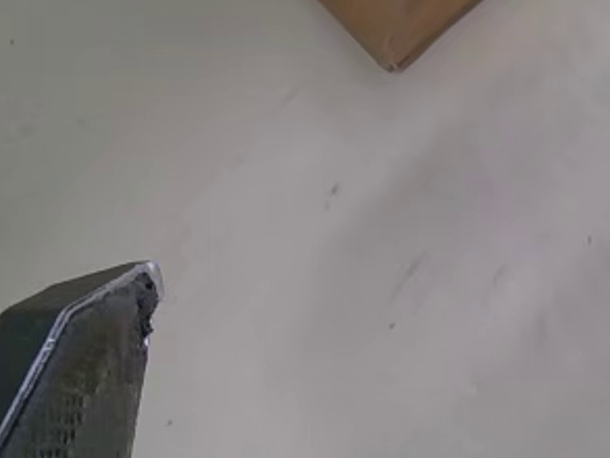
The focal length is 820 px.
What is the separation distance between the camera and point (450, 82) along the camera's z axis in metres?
0.160

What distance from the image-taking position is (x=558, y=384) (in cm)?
13.0

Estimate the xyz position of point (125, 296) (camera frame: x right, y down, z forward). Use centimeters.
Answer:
(-2.0, 0.8, 9.3)

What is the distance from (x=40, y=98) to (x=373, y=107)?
8.8 centimetres

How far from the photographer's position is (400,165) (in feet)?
0.517

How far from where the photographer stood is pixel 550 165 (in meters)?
0.145

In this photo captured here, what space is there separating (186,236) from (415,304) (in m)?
0.053

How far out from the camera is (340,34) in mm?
175

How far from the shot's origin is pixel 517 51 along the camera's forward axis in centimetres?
15.7

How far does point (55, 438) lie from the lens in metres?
0.071

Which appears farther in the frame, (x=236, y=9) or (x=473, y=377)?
(x=236, y=9)

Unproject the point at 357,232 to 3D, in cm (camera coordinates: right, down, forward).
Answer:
(1.0, 0.1, 15.6)

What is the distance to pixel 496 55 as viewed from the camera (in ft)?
0.519

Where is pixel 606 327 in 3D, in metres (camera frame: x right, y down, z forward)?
(0.050, 0.016, 0.129)

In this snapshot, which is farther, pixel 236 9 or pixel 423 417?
pixel 236 9

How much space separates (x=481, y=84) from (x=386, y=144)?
22mm

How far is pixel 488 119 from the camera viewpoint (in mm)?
153

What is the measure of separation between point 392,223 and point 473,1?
0.051 m

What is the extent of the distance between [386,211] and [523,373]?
4.1 centimetres
